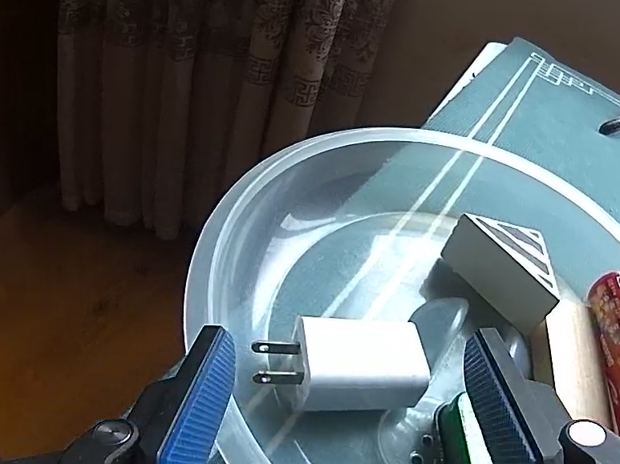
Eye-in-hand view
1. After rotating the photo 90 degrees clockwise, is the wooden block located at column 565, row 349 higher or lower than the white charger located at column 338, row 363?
lower
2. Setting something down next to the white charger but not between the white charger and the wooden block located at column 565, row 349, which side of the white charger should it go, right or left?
left
